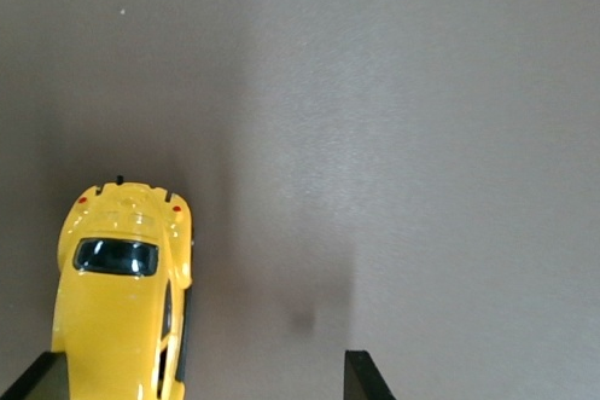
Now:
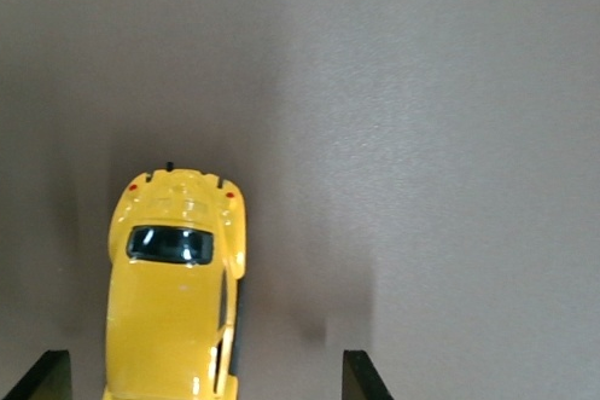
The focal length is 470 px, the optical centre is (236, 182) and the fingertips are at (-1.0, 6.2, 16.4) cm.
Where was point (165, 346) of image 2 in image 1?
[111, 355]
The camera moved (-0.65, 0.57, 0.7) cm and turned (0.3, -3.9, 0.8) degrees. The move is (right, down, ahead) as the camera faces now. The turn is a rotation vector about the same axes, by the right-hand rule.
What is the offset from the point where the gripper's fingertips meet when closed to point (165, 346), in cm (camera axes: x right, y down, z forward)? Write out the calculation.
Same point in image 1: (111, 355)
Lens distortion: small
Without the rotation = (111, 355) rotated by (-0.3, 3.9, -0.8) degrees = (147, 357)
Disparity in x = 147 − 165 = -18 px
Pixels from centre = 147 − 236 = -89 px
Depth = (focal length × move right − pixels from centre × move ahead) / disparity = (470 × (-0.65) − (-89) × 0.7) / (-18) = (-305.5 − (-62.3)) / (-18) = -243.2 / (-18) = 13.5 cm
Right of the camera = (x − centre x) × depth / focal length = (165 − 236) × 13.5 / 470 = -2.0 cm
Down from the camera = (y − centre y) × depth / focal length = (346 − 182) × 13.5 / 470 = 4.7 cm
From the fingertips = (right, down, depth) − fingertips = (-2.0, 4.7, 13.5) − (-1.0, 6.2, 16.4) = (-1.0, -1.5, -2.9) cm
Between the fingers? maybe
